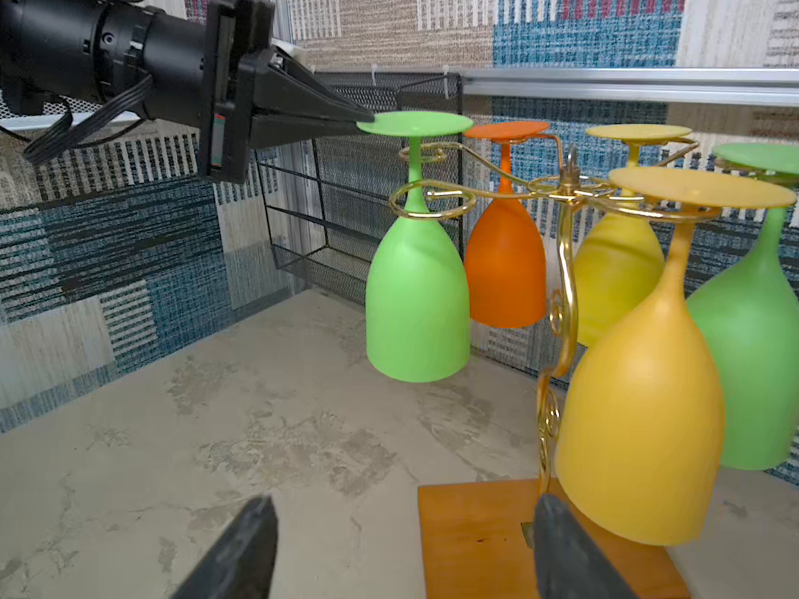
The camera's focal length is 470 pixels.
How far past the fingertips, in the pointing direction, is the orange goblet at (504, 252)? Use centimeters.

Around 31.6 cm to go.

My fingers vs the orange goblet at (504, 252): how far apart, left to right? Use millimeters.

Roughly 95 mm right for the orange goblet at (504, 252).

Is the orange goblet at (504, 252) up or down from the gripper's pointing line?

For pointing at the orange goblet at (504, 252), the required vertical shift in the gripper's frame is down.

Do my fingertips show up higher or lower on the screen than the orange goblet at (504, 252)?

The fingertips are lower in the shot.

